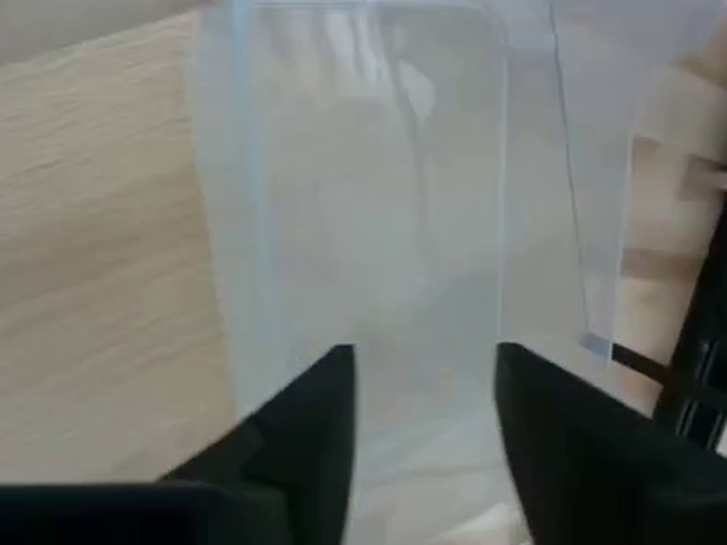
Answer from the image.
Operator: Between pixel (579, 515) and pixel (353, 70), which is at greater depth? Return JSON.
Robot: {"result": "pixel (353, 70)"}
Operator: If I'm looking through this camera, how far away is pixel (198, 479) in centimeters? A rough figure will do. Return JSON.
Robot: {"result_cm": 6}
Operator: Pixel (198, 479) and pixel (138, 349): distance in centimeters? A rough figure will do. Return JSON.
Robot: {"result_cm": 14}
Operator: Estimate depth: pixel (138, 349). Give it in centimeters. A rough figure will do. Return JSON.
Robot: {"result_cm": 19}
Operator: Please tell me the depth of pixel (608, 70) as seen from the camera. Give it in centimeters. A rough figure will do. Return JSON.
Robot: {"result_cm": 31}
